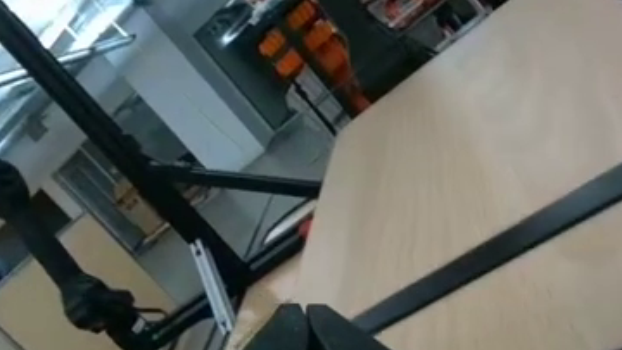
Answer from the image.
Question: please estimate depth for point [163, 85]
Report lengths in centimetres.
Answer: around 459.2 cm

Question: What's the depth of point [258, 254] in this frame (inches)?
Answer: around 35.3 in

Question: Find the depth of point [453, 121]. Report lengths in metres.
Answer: around 0.335 m

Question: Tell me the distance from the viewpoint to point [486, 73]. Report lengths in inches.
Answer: around 14.4 in

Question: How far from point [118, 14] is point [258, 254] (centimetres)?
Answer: around 411.4 cm

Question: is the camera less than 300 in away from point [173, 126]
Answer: yes

